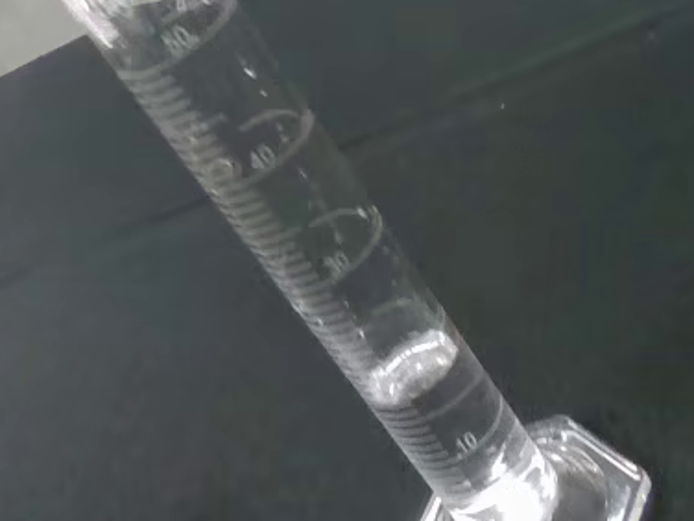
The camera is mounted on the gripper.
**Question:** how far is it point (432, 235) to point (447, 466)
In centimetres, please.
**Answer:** 15.8 cm

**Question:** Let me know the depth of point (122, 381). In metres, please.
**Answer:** 0.444 m

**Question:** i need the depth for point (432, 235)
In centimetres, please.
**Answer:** 40.7 cm

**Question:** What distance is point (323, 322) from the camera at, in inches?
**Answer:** 9.4 in

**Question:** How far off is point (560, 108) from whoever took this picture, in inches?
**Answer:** 16.8 in

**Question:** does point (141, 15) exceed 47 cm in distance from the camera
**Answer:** No

